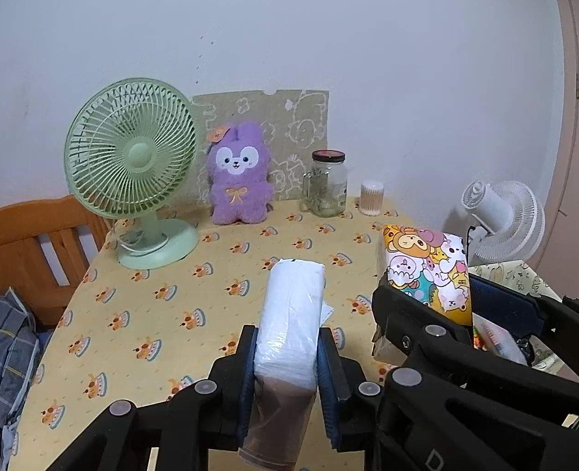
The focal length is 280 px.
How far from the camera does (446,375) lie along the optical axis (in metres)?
0.061

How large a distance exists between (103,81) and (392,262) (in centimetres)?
70.8

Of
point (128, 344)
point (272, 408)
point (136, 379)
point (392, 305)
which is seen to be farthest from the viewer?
point (128, 344)

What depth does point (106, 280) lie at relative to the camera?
16.93 inches

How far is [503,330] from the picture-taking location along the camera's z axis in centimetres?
22.2

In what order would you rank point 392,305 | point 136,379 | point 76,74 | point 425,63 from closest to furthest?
point 392,305 < point 136,379 < point 76,74 < point 425,63

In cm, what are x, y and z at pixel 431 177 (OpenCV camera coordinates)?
(42.7, -18.3, 76.5)

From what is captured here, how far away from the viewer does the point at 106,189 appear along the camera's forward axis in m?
0.336

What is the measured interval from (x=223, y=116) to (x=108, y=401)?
1.935ft

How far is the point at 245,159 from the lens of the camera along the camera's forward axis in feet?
1.883

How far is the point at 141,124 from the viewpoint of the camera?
33.8 centimetres

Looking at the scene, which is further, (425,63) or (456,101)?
(456,101)

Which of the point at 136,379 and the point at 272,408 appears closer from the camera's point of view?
the point at 272,408

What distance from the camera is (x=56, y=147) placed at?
1.689 feet

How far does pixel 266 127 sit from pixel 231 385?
631mm

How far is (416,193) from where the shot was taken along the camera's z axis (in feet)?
2.568

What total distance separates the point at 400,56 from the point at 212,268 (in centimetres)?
68.0

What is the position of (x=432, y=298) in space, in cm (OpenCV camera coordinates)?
(6.7, 2.8, 11.8)

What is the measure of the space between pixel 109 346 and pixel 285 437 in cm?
33.1

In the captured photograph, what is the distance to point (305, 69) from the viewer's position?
577mm

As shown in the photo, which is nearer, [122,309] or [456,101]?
[122,309]

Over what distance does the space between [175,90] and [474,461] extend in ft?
1.499

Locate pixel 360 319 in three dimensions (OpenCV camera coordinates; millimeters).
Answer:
(96, 111, 358)
